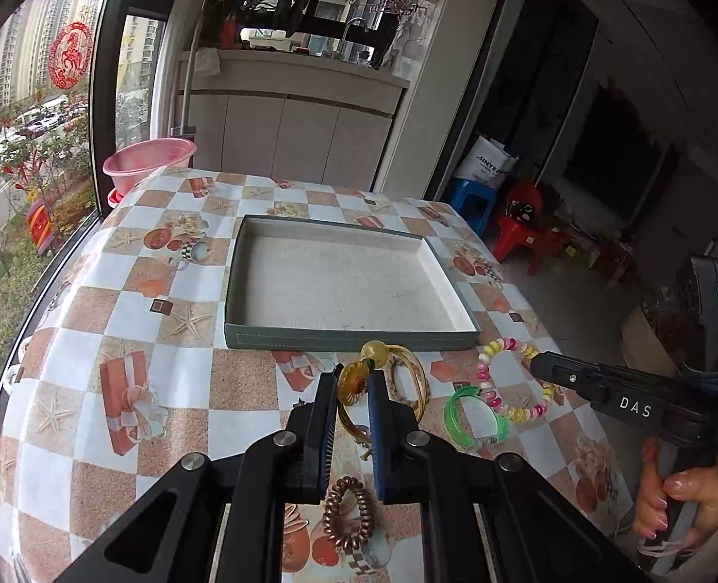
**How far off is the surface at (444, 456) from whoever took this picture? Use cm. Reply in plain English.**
The camera depth at the surface at (444, 456) is 6.5 cm.

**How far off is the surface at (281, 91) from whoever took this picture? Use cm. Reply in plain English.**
The camera depth at the surface at (281, 91) is 121.1 cm.

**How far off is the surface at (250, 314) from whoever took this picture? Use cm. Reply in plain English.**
The camera depth at the surface at (250, 314) is 31.4 cm.

